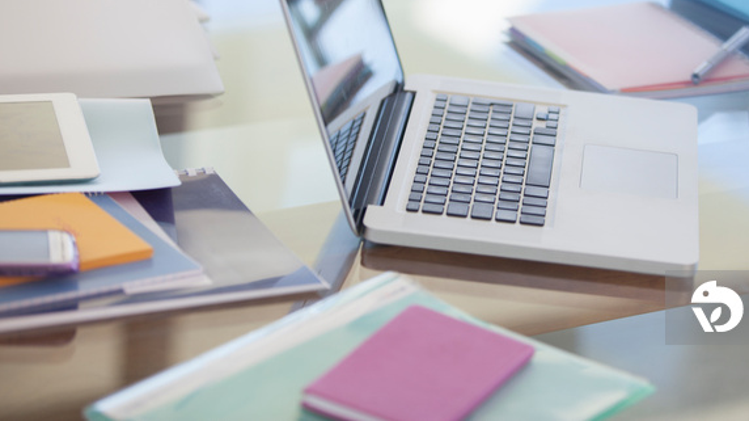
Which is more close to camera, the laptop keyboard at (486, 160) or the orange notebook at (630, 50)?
The nearer one is the laptop keyboard.

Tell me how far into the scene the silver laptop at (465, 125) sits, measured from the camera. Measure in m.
I'd estimate 1.338 m.

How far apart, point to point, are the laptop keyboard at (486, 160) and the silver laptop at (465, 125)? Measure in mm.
My estimate is 57 mm.

